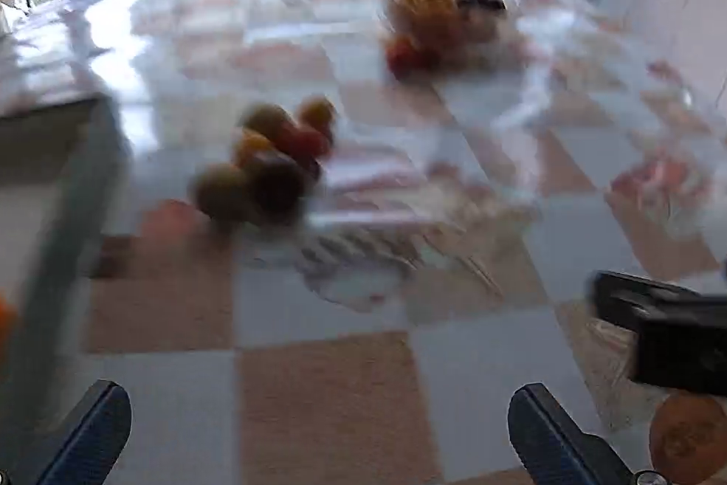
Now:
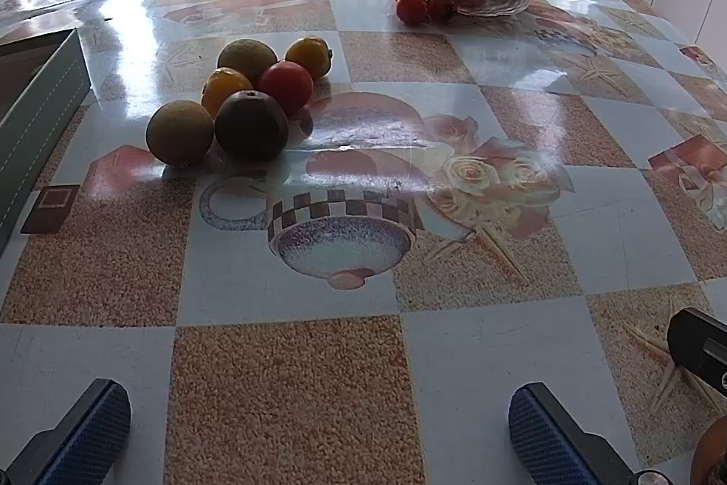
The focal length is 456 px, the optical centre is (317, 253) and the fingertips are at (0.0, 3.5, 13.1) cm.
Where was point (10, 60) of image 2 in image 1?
[45, 120]
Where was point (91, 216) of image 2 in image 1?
[148, 261]
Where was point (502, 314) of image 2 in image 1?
[488, 323]
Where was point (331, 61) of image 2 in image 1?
[333, 113]
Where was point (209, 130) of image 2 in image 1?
[243, 187]
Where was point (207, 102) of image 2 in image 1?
[238, 162]
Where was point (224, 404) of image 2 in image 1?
[278, 404]
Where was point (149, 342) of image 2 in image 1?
[212, 362]
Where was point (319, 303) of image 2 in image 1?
[344, 323]
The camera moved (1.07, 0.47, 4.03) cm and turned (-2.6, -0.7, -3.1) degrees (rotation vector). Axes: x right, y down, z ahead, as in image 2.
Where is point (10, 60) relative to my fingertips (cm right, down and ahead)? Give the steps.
Same point in image 1: (45, 120)
Lens distortion: too large to triangulate
Depth ≈ 19.2 cm
Right of the camera ≈ -16.8 cm
Down from the camera ≈ -10.6 cm
From the fingertips = (right, down, depth) − fingertips = (-16.8, -10.6, 19.2) − (0.0, 3.5, 13.1) = (-16.8, -14.1, 6.1) cm
Between the fingers? no
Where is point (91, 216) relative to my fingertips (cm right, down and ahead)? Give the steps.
Same point in image 1: (148, 261)
Lens distortion: too large to triangulate
Depth ≈ 15.6 cm
Right of the camera ≈ -8.5 cm
Down from the camera ≈ -1.4 cm
From the fingertips = (right, down, depth) − fingertips = (-8.5, -1.4, 15.6) − (0.0, 3.5, 13.1) = (-8.5, -4.9, 2.5) cm
Between the fingers? no
